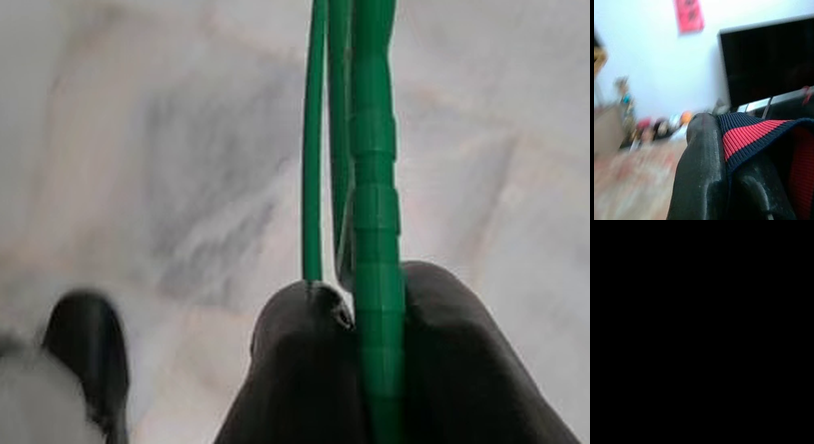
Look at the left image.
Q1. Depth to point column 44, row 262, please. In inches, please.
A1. 23.1 in

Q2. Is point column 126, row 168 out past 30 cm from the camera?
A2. yep

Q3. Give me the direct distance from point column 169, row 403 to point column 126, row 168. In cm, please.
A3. 22.3 cm

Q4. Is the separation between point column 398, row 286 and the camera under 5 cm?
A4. nope

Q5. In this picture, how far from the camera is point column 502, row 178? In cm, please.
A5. 65.0 cm

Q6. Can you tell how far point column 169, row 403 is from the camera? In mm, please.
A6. 600 mm

